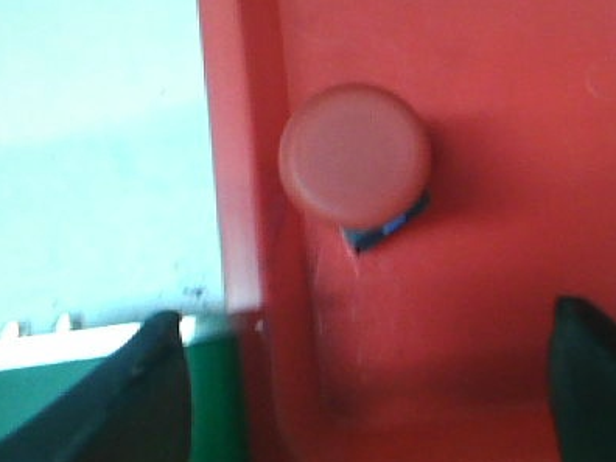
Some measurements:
If I want the fingers aimed exactly at the red button, how do I shift them without going forward?

left: 0.6 cm; up: 0.5 cm

the depth at the red button?

19.0 cm

